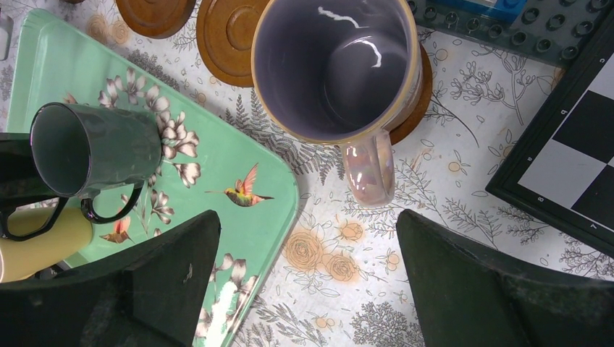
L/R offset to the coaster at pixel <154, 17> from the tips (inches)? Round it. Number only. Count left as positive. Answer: 7
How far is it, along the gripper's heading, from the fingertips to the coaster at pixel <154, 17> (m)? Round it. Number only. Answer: 0.27
